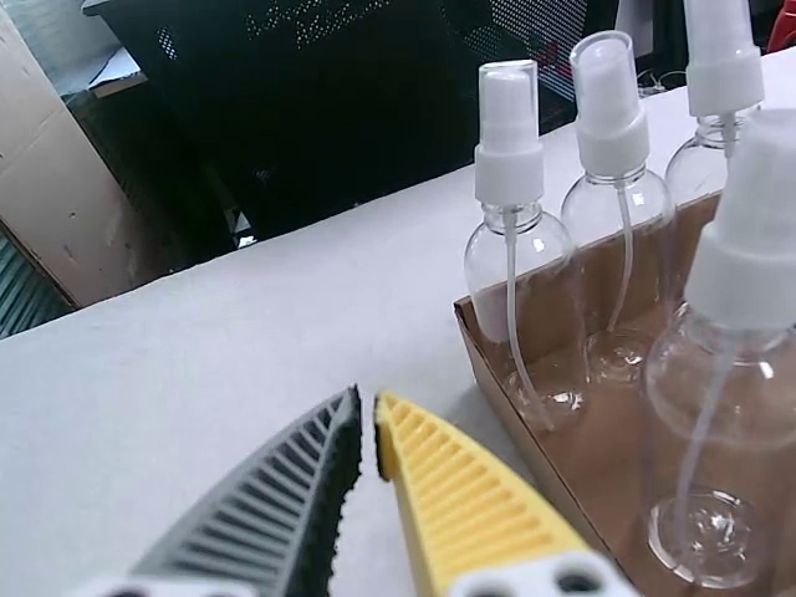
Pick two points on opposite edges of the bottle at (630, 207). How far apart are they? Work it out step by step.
Actual size ≈ 4.2 cm
Edges: (562, 207), (673, 207)
Size in the image = 673 - 562 = 111 px
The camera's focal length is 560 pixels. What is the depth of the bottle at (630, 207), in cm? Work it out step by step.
Distance = focal length · actual size / size in the image = 560 · 4.2 / 111 = 21.2 cm
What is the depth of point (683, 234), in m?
0.22
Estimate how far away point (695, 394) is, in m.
0.15
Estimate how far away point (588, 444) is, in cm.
23.8
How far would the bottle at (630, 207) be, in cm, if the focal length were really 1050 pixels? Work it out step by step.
Distance = focal length · actual size / size in the image = 1050 · 4.2 / 111 = 39.7 cm
